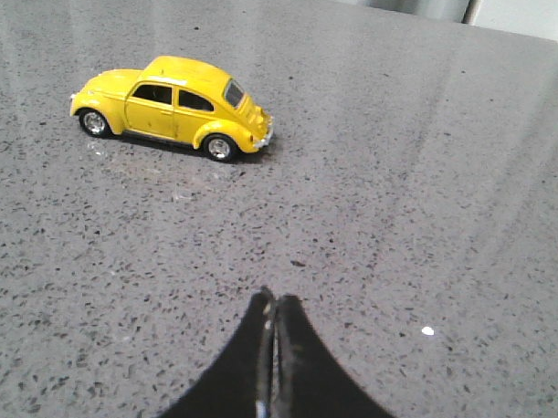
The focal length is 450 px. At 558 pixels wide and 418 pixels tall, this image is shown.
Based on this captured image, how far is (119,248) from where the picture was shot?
184 millimetres

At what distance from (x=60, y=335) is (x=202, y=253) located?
0.060m

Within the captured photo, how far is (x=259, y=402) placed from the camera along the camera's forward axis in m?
0.068

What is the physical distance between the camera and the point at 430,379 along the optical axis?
156 mm

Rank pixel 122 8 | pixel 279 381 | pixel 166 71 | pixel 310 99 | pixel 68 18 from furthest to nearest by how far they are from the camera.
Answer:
1. pixel 122 8
2. pixel 68 18
3. pixel 310 99
4. pixel 166 71
5. pixel 279 381

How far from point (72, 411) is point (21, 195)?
10.9 cm

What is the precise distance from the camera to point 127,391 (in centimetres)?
13.8

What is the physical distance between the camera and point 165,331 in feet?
0.513

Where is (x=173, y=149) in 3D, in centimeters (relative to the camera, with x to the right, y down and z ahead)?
(-5.9, -3.3, 24.8)

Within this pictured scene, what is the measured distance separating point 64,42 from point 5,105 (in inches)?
4.30

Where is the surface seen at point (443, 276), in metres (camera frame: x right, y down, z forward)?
(0.072, 0.029, 0.198)

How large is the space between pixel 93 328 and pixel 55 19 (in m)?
0.327

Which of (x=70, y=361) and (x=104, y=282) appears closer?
(x=70, y=361)

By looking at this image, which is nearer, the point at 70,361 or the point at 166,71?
the point at 70,361

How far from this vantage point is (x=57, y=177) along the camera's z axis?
0.705 ft

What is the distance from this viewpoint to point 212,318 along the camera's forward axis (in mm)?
163

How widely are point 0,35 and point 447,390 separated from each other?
0.378m

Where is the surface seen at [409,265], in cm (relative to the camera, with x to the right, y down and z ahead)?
(5.8, 2.5, 20.0)

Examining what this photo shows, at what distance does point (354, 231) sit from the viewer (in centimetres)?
21.4

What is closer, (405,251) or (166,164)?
(405,251)

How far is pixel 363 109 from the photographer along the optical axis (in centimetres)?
32.5

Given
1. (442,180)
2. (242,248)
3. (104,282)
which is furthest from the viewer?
(442,180)

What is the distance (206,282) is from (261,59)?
253 millimetres
